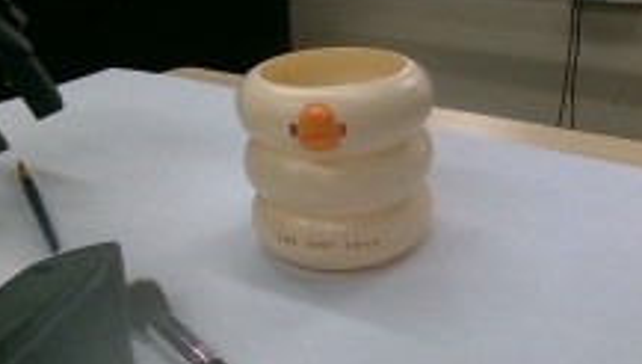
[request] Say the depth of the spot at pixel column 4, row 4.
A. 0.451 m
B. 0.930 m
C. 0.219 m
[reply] A. 0.451 m
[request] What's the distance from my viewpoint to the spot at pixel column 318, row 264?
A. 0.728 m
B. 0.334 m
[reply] B. 0.334 m
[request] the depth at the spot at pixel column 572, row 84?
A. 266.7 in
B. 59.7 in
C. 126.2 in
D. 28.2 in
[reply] B. 59.7 in
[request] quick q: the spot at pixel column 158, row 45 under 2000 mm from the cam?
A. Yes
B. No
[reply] A. Yes
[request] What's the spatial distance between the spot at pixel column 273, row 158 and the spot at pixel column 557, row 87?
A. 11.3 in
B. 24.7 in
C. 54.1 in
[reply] C. 54.1 in
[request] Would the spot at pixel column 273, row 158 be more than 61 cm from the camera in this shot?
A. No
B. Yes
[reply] A. No
